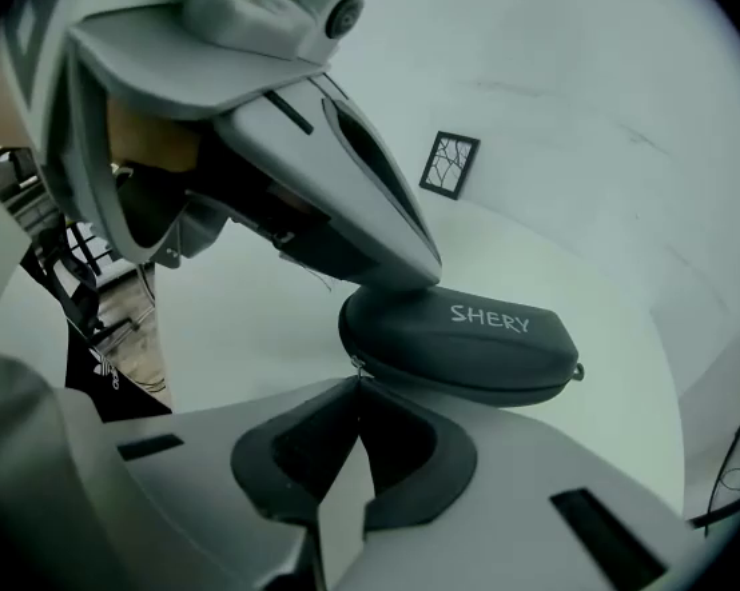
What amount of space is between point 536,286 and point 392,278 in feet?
0.852

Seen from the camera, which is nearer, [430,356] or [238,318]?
[430,356]

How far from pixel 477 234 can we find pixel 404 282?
30.2cm

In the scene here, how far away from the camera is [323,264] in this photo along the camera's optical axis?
0.201ft

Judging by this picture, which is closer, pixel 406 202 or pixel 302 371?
pixel 406 202

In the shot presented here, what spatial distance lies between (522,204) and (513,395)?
17.21 inches

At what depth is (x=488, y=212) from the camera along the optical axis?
400 millimetres

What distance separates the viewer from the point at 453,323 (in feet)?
0.319

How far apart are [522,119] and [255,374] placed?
0.593 m

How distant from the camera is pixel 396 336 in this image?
98 mm

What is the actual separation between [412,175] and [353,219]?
0.578 meters

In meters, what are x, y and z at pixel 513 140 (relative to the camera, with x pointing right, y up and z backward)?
(0.308, 0.320, -0.305)

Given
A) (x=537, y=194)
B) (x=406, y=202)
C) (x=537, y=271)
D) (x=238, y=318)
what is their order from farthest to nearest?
(x=537, y=194), (x=537, y=271), (x=238, y=318), (x=406, y=202)

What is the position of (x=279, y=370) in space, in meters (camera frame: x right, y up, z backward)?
(-0.069, -0.059, -0.144)

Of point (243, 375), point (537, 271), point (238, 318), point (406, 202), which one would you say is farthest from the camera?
point (537, 271)

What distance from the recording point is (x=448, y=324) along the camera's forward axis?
3.84 inches

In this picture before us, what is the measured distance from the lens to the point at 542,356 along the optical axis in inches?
4.15

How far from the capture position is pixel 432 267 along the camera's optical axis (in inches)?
3.36

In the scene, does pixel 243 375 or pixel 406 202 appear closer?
pixel 406 202

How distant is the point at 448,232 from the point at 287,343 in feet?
0.927

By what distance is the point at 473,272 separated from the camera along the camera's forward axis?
23.4 centimetres

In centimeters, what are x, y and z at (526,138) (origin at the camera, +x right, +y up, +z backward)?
(32.7, 31.5, -28.3)

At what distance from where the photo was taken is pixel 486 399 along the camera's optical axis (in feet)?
0.356
